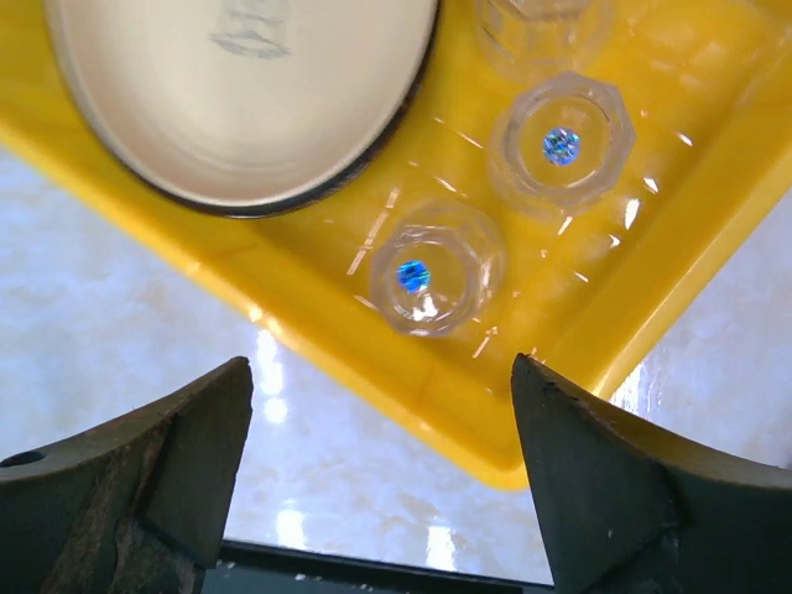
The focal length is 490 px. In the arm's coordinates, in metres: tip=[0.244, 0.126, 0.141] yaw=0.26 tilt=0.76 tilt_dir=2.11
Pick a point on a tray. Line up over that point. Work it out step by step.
Tray: at (598, 285)
Where the gripper would land: (419, 329)
Offset right in the image ~ 0.078 m
Offset up in the image ~ 0.014 m
Image right, in the arm's axes = (cos(yaw), sin(yaw)) = (cos(0.26), sin(0.26)) = (0.966, 0.257)
Image up, in the arm's axes = (-sin(yaw), cos(yaw)) = (-0.257, 0.966)
Move = offset right * image right + offset up * image up = 0.078 * (0.966, 0.257) + 0.014 * (-0.257, 0.966) = (0.072, 0.034) m
Goal = tip + move = (0.244, 0.126) + (0.072, 0.034) = (0.316, 0.160) m
Distance to move = sqrt(0.072**2 + 0.034**2) = 0.080 m
Lined up before moving (within 0.02 m)? 0.080 >= 0.02, so no
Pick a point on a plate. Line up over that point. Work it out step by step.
Plate: at (245, 105)
Where the gripper would land: (419, 329)
Offset right in the image ~ -0.104 m
Offset up in the image ~ 0.105 m
Image right, in the arm's axes = (cos(yaw), sin(yaw)) = (cos(0.26), sin(0.26)) = (0.966, 0.257)
Image up, in the arm's axes = (-sin(yaw), cos(yaw)) = (-0.257, 0.966)
Move = offset right * image right + offset up * image up = -0.104 * (0.966, 0.257) + 0.105 * (-0.257, 0.966) = (-0.127, 0.075) m
Goal = tip + move = (0.244, 0.126) + (-0.127, 0.075) = (0.117, 0.201) m
Distance to move = sqrt((-0.127)**2 + 0.075**2) = 0.147 m
Lined up before moving (within 0.02 m)? 0.147 >= 0.02, so no
